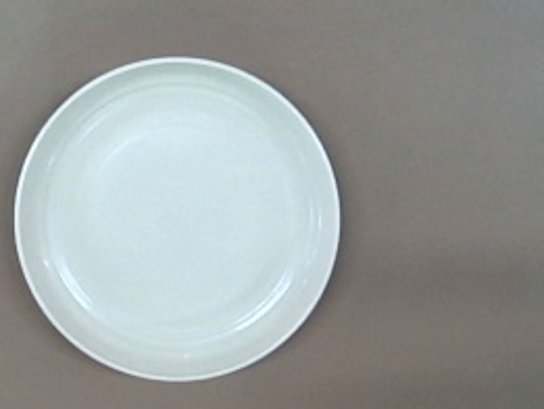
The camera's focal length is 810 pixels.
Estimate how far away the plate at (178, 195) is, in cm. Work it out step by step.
True size: about 19.8 cm
Edge pixels: (15, 220), (338, 220)
Size in the image = 338 - 15 = 323 px
Depth = focal length * true size / size in the image = 810 * 19.8 / 323 = 49.7 cm
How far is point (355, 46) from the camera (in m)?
0.489
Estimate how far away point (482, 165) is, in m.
0.508
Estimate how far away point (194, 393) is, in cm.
54.7
